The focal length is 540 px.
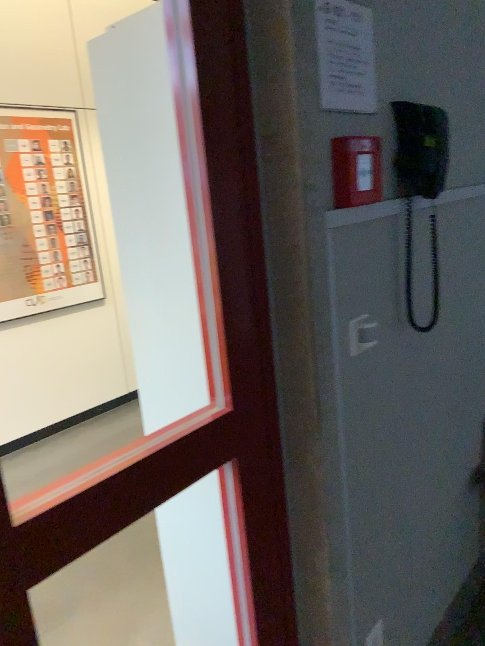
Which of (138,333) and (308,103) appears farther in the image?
(138,333)

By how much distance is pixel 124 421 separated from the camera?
3.83m

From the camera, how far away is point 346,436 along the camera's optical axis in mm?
1163

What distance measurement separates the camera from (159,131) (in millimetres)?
1265

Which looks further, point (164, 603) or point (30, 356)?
point (30, 356)

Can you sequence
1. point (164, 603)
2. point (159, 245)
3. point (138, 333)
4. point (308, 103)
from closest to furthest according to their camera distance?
1. point (308, 103)
2. point (159, 245)
3. point (138, 333)
4. point (164, 603)

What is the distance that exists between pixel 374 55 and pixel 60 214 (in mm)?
2807

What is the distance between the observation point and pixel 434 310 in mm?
1461

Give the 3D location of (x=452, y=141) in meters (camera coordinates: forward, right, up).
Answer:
(1.46, 0.57, 0.48)

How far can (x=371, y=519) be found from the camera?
1.35m

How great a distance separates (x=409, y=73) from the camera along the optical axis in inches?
52.1

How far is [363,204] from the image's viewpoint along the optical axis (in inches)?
43.3

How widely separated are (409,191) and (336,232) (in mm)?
281

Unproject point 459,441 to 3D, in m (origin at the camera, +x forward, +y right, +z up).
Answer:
(1.59, 0.64, -0.37)

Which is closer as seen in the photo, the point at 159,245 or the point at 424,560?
the point at 159,245

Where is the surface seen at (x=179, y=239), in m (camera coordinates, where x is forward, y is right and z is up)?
(1.36, -0.16, 0.19)

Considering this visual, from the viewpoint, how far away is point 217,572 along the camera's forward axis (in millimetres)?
1564

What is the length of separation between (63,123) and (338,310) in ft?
10.1

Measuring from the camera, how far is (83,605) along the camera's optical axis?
2.05 metres

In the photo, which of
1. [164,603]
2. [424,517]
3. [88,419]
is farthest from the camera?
[88,419]

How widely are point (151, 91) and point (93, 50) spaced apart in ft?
1.19

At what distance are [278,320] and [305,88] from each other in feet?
1.37

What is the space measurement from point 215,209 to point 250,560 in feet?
2.20
